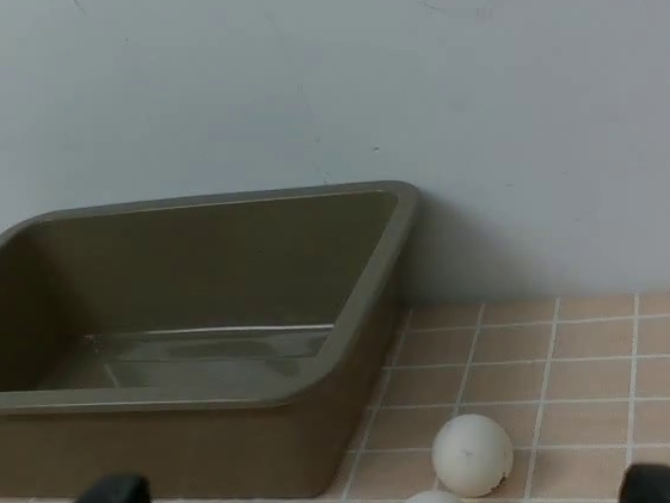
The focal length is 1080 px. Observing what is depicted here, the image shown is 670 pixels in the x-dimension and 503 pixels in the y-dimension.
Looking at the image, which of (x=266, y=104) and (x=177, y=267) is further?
(x=177, y=267)

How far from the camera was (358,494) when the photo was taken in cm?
55.6

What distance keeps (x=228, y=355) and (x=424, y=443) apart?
0.178 meters

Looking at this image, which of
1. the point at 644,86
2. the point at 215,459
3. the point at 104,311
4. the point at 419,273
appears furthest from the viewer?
the point at 104,311

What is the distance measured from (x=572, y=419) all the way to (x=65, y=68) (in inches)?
15.24

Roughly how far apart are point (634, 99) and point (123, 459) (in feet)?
1.118

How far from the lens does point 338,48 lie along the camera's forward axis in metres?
0.639

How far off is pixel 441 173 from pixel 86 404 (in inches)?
10.27

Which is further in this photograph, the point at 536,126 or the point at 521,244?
the point at 521,244

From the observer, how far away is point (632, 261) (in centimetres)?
65.6

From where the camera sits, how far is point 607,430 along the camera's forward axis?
553 millimetres

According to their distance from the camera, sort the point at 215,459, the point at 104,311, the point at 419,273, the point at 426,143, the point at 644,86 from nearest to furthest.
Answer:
the point at 215,459, the point at 644,86, the point at 426,143, the point at 419,273, the point at 104,311

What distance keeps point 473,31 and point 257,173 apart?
174 mm

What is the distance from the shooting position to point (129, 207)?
2.398 ft

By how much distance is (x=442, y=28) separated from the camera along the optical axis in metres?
0.614

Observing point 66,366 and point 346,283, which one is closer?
point 346,283

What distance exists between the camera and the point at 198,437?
0.539 meters

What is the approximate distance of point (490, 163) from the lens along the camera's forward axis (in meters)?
0.649

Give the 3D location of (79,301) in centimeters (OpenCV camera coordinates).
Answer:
(-18.1, 3.6, 76.7)

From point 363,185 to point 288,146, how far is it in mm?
55

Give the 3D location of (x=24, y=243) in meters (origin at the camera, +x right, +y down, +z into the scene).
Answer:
(-0.214, -0.006, 0.748)

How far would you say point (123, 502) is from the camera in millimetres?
106

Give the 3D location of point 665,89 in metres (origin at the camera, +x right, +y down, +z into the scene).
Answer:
(0.182, -0.089, 0.596)
